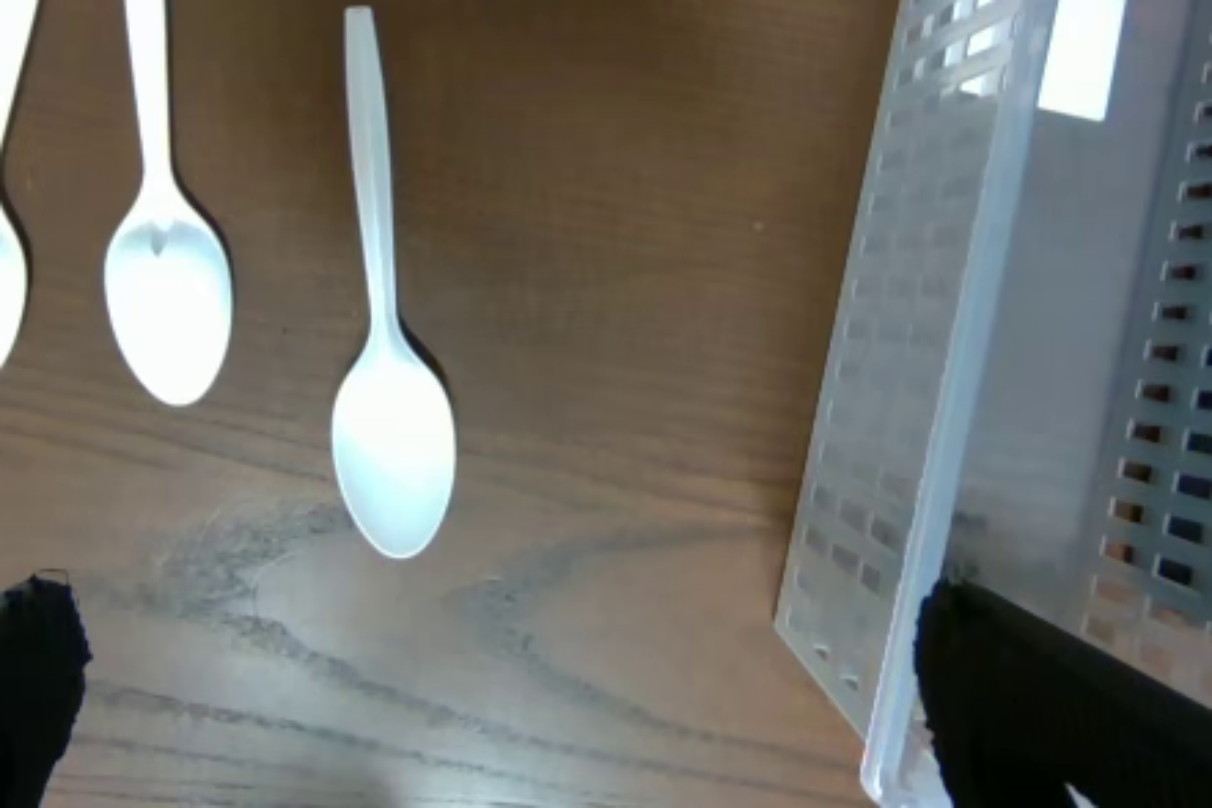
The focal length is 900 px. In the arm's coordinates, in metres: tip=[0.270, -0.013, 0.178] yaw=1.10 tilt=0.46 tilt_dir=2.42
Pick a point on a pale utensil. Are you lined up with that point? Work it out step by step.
Pale utensil: at (394, 449)
Spot straight below the gripper: (418, 414)
Offset right in the picture ≈ -0.007 m
Offset up in the picture ≈ -0.010 m
Picture right, in the arm's axes = (cos(yaw), sin(yaw)) = (cos(1.10), sin(1.10)) = (0.454, 0.891)
Picture up, in the arm's axes = (-sin(yaw), cos(yaw)) = (-0.891, 0.454)
Move = offset right · picture right + offset up · picture up = -0.007 · (0.454, 0.891) + (-0.010) · (-0.891, 0.454) = (0.006, -0.011) m
Target = tip + move = (0.270, -0.013) + (0.006, -0.011) = (0.276, -0.024) m
Distance to move = √(0.006² + (-0.011)²) = 0.013 m
Lined up (within 0.02 m)? 0.013 < 0.02, so yes
